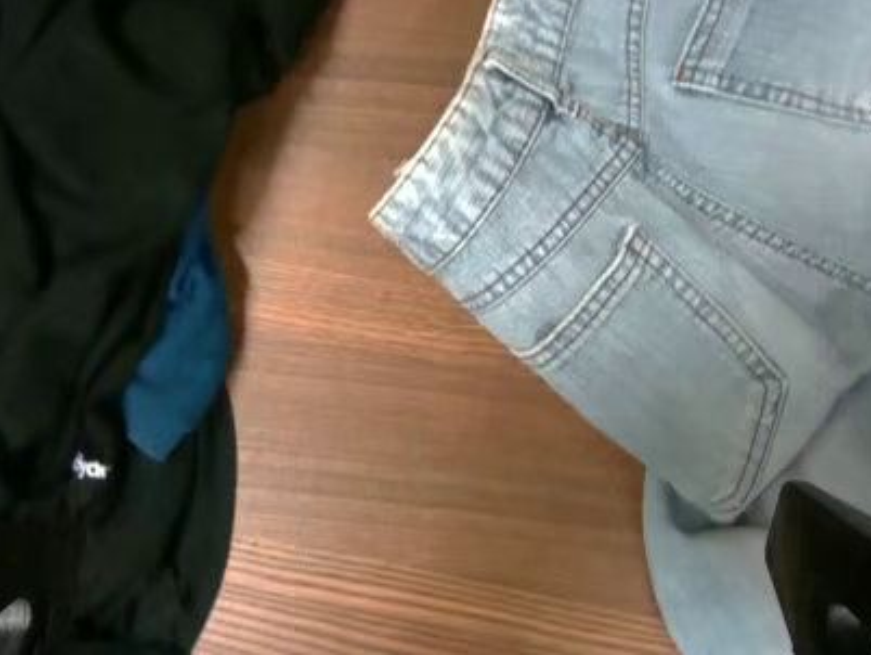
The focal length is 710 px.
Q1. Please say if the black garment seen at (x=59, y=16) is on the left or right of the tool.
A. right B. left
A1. B

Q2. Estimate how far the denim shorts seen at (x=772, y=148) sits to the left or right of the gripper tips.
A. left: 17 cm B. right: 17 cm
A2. B

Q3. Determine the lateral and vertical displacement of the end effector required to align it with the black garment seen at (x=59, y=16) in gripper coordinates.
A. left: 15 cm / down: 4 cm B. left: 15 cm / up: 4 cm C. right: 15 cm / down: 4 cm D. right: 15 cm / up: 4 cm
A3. B

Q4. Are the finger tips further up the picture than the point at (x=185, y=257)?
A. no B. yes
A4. A

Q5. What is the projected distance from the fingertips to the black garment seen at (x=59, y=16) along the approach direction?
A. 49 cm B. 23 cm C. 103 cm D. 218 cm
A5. B

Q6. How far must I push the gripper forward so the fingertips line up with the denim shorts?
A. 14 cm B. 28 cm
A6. B

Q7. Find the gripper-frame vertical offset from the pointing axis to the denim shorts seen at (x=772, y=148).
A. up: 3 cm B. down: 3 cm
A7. B

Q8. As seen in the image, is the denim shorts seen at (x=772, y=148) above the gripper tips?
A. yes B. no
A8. A

